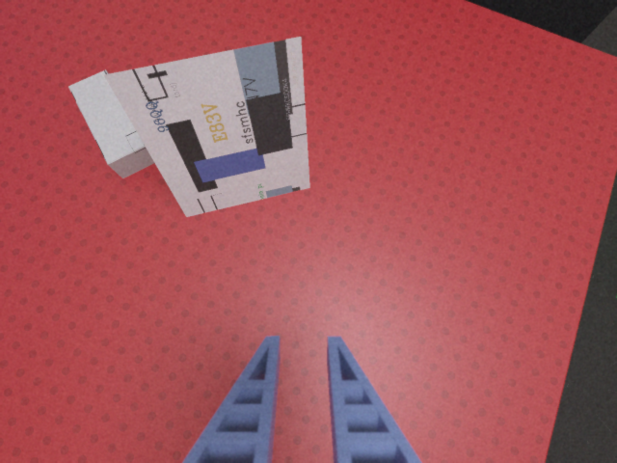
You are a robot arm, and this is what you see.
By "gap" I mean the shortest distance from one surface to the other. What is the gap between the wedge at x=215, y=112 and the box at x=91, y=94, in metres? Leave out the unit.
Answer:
0.026
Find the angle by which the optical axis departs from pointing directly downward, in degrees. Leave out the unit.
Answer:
16
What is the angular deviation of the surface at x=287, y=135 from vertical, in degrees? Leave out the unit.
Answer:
15
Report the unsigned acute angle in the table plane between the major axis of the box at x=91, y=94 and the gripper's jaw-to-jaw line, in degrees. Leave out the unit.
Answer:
59
